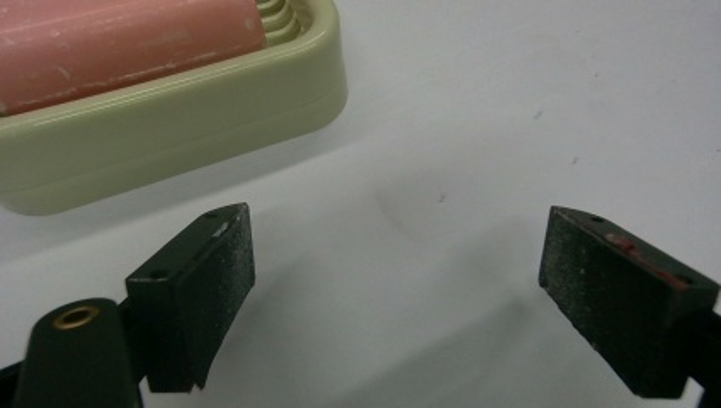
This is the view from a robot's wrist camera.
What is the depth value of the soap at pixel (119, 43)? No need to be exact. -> 0.10 metres
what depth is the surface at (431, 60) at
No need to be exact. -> 0.15 metres
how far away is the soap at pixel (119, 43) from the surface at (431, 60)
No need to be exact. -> 0.11 metres
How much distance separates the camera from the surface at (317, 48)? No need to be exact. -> 0.11 metres
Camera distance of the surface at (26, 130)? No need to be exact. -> 0.09 metres
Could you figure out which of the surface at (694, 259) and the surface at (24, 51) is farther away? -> the surface at (694, 259)
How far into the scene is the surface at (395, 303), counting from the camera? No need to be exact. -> 0.10 metres
